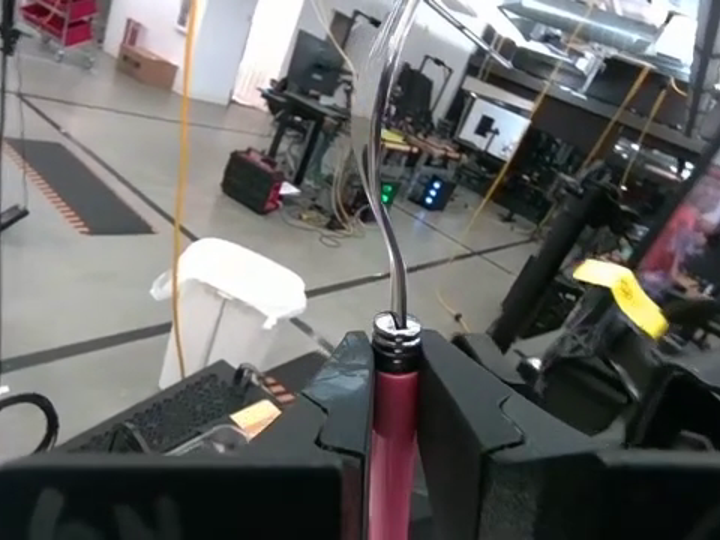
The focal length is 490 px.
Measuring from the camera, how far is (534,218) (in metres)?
5.904

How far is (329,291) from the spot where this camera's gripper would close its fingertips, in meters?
3.340

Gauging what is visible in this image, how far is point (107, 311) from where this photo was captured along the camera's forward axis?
2.259m

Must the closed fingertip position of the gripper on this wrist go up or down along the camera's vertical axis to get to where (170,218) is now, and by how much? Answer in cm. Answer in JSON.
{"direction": "up", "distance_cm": 39.2}

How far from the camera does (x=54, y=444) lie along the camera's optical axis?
1.432 meters

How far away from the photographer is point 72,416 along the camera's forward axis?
5.468 feet

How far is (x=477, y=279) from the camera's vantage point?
511.2cm

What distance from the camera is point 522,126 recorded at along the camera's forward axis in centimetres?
521.6

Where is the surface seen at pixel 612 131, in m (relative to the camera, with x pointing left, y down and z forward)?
(-2.542, -1.397, 5.003)

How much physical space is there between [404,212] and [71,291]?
406.5 cm

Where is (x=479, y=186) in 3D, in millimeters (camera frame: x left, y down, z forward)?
(-1456, -1019, 6048)

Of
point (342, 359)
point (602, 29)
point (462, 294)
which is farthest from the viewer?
point (602, 29)

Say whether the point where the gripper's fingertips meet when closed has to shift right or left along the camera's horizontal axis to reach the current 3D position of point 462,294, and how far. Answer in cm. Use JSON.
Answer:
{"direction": "right", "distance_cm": 93.3}

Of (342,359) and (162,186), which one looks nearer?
(342,359)

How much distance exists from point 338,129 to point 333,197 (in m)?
0.633

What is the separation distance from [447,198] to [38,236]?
4.335 m

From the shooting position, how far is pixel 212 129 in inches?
219.16

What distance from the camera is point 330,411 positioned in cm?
6.9

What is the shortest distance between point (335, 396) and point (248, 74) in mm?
6494

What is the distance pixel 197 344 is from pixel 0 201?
5.954ft

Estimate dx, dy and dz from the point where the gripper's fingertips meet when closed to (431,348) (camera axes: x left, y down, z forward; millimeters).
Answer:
(-9, -5, -16)

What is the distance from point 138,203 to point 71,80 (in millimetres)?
3090

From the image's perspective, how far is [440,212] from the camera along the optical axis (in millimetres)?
5933

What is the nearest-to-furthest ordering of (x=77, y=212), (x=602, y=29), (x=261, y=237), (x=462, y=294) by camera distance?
(x=77, y=212) → (x=261, y=237) → (x=462, y=294) → (x=602, y=29)

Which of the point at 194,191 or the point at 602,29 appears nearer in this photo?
the point at 194,191

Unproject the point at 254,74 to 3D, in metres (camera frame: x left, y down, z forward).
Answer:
(1.303, -2.405, 5.926)

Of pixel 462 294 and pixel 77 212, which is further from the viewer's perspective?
pixel 462 294
